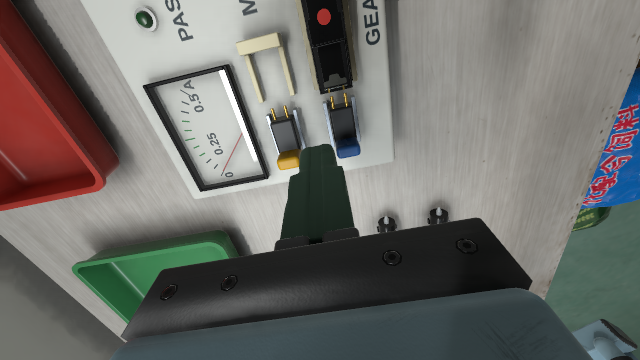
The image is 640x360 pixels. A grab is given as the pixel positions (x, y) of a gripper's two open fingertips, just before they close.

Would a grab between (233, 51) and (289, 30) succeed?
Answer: Yes

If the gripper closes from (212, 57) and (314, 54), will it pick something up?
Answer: No

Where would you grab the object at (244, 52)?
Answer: [[254, 17], [268, 67]]

